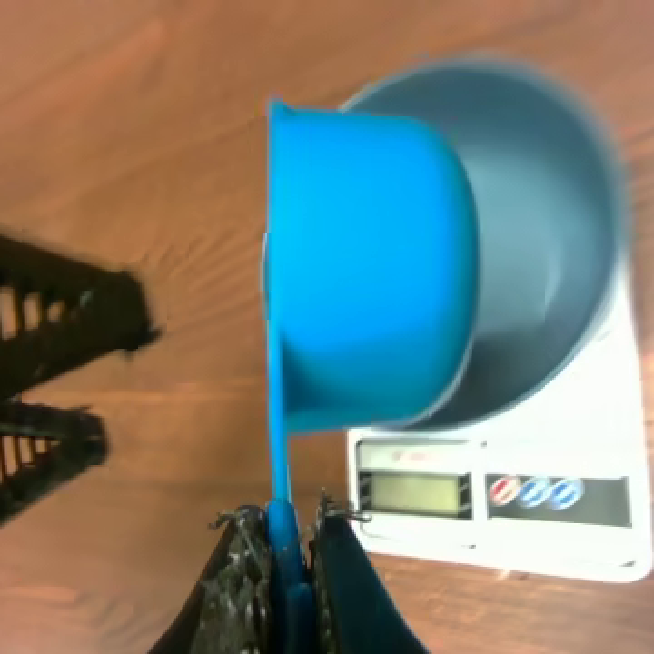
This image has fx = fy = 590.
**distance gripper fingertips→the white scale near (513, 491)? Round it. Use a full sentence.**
Right now, the white scale is 23 cm from the gripper tips.

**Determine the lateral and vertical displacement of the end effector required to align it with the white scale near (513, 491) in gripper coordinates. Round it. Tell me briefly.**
It's 10 cm right and 13 cm down.

